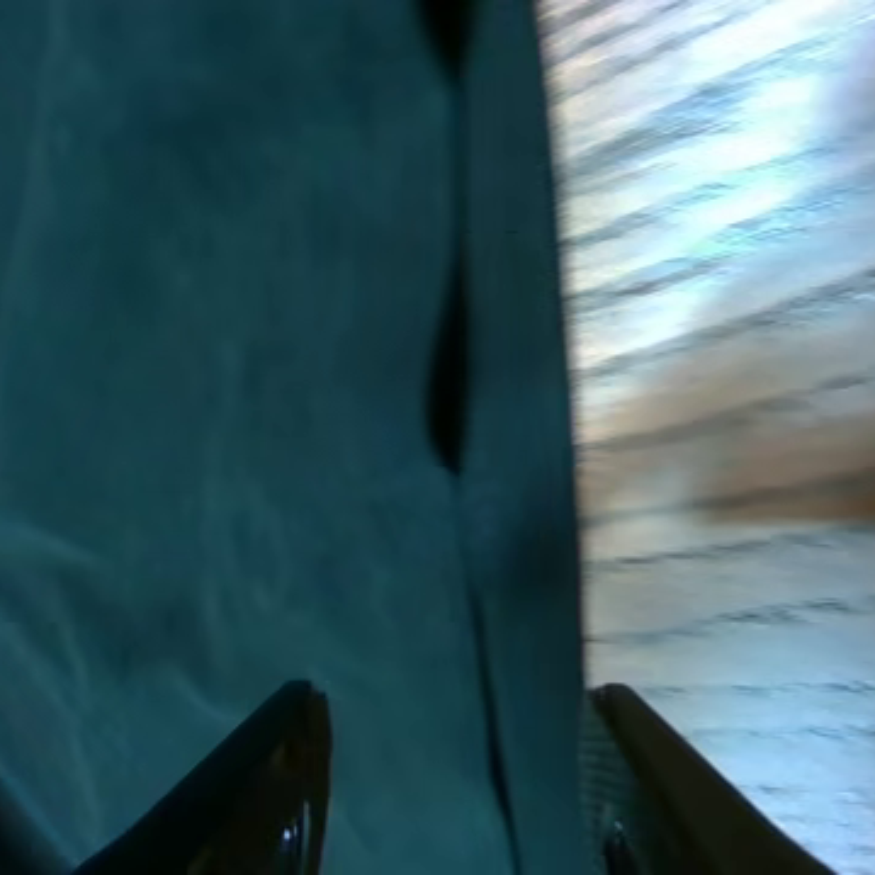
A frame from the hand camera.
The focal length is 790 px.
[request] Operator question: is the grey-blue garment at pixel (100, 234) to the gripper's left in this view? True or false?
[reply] true
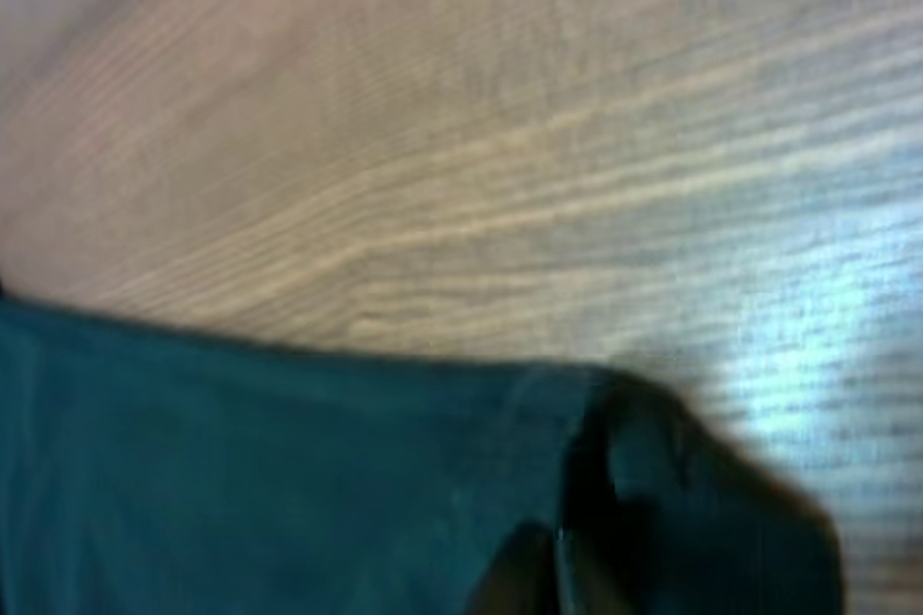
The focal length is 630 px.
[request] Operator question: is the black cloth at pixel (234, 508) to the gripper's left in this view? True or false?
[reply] true
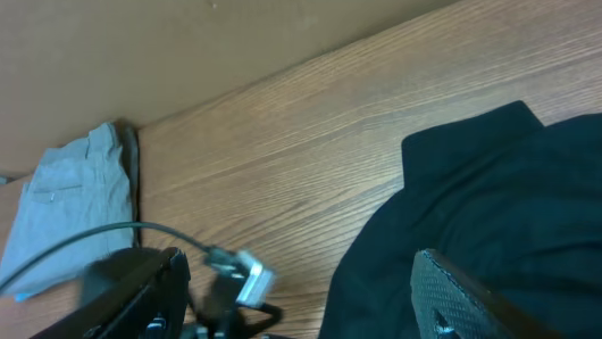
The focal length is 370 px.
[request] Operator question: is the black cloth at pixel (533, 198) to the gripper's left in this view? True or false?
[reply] false
